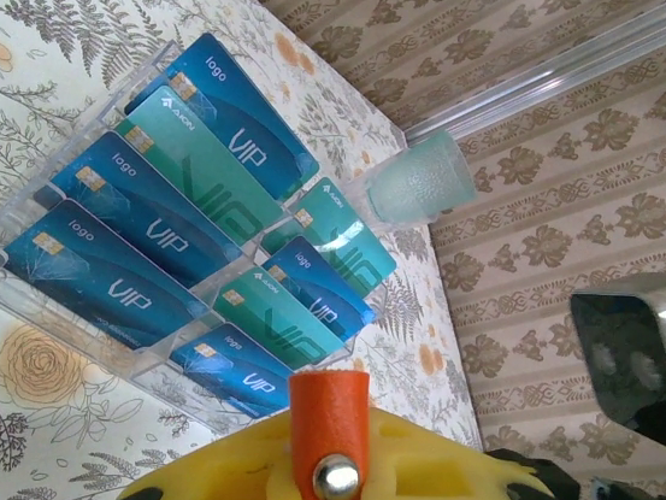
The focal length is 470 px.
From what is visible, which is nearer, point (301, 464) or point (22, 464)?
point (301, 464)

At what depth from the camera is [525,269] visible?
2.415 feet

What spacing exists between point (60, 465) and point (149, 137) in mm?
154

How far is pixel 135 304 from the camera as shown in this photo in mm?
232

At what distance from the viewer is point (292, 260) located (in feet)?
0.88

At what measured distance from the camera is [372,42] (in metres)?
0.64

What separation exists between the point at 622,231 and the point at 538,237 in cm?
11.1

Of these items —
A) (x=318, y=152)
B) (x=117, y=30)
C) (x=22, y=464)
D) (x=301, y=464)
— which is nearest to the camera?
(x=301, y=464)

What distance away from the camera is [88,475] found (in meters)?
0.21

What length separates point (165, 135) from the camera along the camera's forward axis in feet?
0.71

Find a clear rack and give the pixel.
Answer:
(9,277)

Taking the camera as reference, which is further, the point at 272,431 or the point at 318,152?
the point at 318,152

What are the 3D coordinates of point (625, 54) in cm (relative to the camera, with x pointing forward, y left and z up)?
(70.7, -43.7, 29.1)

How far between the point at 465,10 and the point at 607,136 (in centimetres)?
29.3

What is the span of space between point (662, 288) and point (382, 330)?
16.27 inches

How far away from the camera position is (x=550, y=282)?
27.98 inches

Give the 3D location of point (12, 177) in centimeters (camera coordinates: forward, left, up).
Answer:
(23.0, 16.0, 3.6)

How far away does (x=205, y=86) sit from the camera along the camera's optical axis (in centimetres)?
22.3
